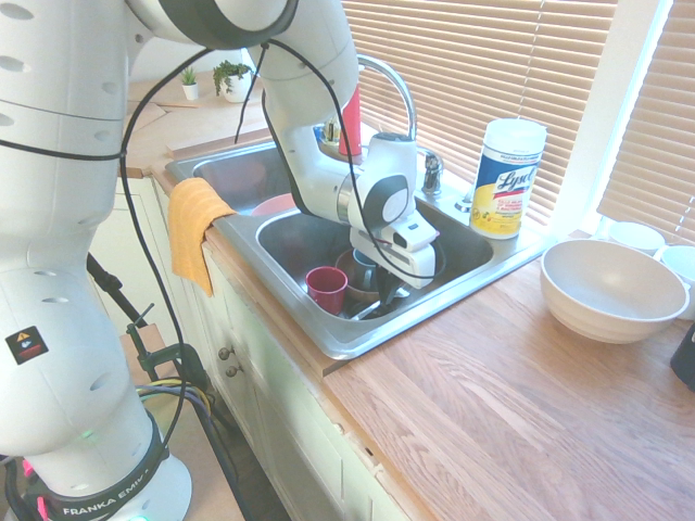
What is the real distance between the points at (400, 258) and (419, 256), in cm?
5.2
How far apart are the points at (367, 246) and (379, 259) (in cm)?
3.8
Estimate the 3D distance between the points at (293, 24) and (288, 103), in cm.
9.4
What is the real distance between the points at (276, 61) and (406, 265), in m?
0.432
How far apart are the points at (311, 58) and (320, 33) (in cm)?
2.4
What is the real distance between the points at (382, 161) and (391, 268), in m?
0.225
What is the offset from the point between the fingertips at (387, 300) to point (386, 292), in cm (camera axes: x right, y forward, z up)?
-0.5, -2.6, 1.8
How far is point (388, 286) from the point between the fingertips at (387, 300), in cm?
5.2
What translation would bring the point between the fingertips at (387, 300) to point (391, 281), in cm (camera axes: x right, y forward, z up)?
0.3, -5.4, 4.1
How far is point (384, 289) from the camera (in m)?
0.855
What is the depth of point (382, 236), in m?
0.744
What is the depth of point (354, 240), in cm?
86.5
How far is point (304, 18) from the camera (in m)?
0.392
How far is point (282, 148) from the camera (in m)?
0.610
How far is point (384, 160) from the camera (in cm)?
64.9
